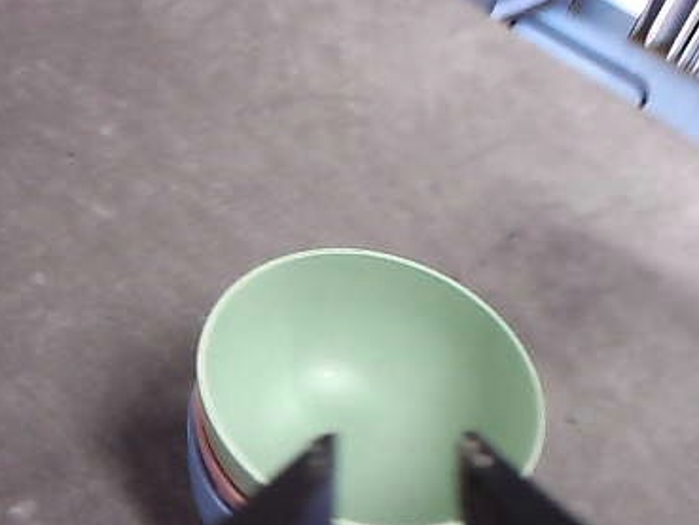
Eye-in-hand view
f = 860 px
right shift needed to reach the green bowl at (370, 381)? Yes or no? no
how much further does the gripper need to advance to be level with the green bowl at (370, 381) 27.2 centimetres
